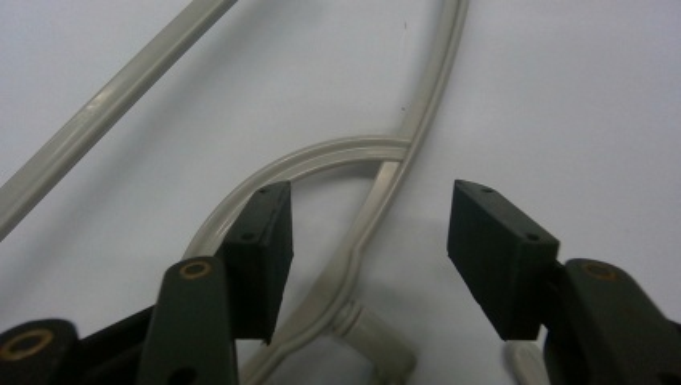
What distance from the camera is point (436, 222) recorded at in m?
0.129

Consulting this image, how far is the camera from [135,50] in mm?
147

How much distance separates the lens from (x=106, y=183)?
0.135 meters

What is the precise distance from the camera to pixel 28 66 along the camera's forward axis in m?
0.147

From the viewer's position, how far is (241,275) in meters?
0.071

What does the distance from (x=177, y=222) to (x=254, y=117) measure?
0.164 ft

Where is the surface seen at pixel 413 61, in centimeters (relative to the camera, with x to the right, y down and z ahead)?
(3.0, -5.4, 14.4)

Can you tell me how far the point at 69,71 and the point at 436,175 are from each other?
0.157m

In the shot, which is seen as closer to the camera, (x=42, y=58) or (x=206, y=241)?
(x=206, y=241)

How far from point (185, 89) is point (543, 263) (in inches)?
5.51

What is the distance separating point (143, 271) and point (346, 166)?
0.085 meters

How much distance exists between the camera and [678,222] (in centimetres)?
12.6

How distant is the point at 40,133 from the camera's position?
0.140 m

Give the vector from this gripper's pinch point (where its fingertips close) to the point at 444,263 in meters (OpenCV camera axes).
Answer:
(0.029, 0.019, 0.013)

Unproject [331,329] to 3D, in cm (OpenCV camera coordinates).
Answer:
(-0.3, 4.6, 11.7)

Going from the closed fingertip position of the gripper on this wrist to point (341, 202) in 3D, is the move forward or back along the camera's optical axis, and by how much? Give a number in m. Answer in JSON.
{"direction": "forward", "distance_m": 0.020}

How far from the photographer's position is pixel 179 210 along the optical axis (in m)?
0.132

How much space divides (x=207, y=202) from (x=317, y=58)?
7.3cm

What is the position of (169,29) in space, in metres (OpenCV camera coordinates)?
(-0.069, -0.066, 0.140)

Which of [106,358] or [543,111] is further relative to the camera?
[543,111]

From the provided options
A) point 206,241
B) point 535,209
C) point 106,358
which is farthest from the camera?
point 535,209

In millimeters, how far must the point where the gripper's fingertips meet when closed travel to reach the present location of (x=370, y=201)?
13

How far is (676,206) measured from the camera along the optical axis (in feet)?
0.419

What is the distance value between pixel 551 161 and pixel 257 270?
0.119 m

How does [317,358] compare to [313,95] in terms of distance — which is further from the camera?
[313,95]

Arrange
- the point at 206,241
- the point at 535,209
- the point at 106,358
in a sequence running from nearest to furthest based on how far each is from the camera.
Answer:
the point at 106,358 → the point at 206,241 → the point at 535,209

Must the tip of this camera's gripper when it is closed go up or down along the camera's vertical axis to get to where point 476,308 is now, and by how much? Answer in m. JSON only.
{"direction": "down", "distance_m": 0.034}
